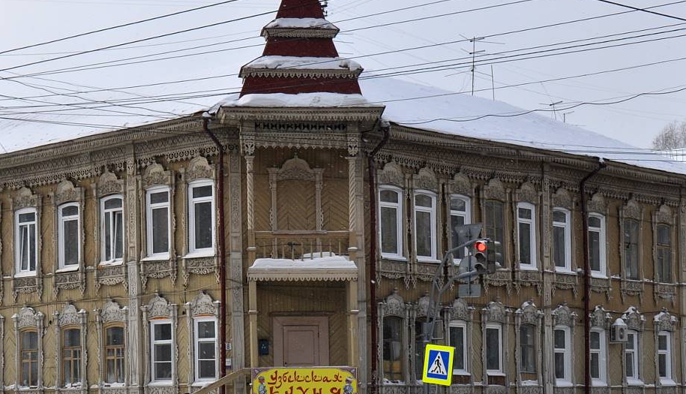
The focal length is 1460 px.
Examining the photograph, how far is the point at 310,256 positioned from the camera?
112ft

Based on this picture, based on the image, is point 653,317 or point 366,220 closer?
point 366,220

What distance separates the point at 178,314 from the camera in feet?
117

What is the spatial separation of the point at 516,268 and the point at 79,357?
472 inches

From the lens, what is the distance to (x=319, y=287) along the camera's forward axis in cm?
3480

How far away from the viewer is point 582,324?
137ft

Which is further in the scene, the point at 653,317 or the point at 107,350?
the point at 653,317

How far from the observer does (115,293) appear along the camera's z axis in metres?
37.3

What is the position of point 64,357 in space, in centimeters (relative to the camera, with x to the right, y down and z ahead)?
(-741, 426, 3847)

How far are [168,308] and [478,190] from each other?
9.01 meters

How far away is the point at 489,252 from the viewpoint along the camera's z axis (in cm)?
3004

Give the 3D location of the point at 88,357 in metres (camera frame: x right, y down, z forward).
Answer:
(-6.64, 4.18, 37.73)

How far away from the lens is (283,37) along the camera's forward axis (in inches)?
1371

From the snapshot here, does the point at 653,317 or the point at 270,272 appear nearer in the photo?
the point at 270,272

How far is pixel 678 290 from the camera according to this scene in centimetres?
4508

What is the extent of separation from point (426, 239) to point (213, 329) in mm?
6213

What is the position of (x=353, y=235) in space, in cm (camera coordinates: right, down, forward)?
(25, 90, 3435)

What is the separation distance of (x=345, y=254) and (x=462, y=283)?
11.8 feet

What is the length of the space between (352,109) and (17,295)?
11.8 metres

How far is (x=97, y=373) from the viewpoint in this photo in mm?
37384

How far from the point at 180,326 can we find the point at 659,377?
1615 cm
